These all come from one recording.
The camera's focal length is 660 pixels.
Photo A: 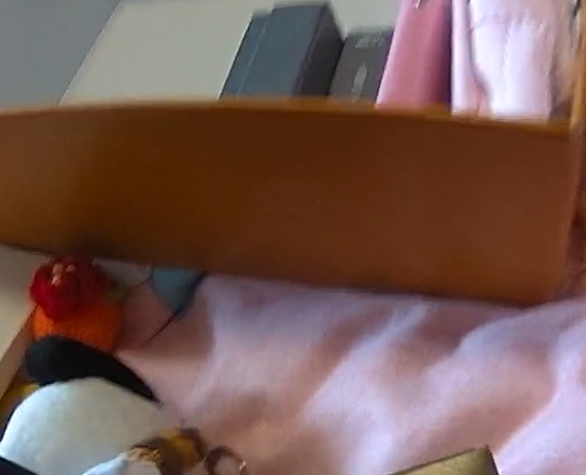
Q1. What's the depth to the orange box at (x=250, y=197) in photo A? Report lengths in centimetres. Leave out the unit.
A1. 22.8

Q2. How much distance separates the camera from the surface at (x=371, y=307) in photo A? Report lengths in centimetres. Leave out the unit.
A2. 26.2

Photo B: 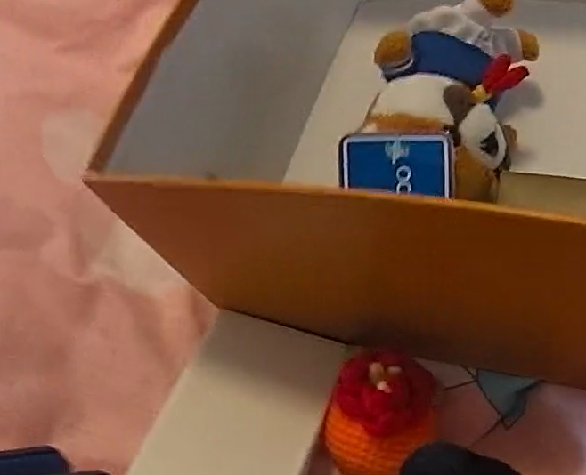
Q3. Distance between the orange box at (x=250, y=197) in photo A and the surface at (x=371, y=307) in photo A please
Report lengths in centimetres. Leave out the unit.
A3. 7.0

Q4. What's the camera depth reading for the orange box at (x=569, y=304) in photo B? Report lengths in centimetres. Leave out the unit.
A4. 17.8

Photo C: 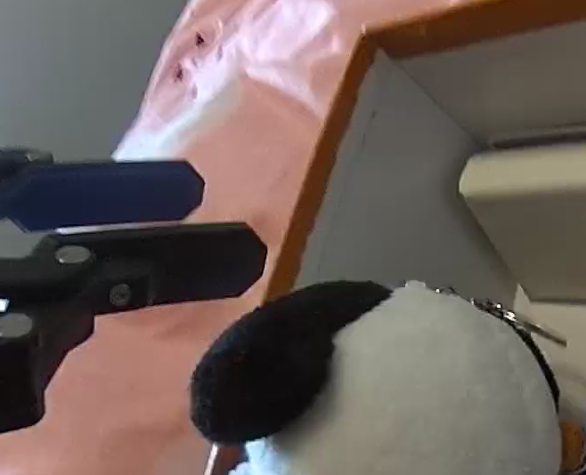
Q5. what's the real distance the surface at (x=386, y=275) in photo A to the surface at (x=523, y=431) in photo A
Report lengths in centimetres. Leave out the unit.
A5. 7.9

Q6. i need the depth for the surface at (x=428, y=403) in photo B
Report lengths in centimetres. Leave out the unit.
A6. 23.0

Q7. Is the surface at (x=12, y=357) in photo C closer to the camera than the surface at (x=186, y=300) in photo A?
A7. Yes.

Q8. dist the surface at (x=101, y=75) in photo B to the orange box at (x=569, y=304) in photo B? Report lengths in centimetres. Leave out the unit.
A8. 28.9

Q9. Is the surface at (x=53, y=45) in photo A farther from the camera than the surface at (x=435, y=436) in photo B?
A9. Yes.

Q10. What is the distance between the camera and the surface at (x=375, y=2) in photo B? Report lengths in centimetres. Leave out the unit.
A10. 38.1

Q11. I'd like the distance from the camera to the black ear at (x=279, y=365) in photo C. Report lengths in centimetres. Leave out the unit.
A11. 11.0

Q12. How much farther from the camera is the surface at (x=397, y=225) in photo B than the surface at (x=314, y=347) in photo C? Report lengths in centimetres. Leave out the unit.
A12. 6.5

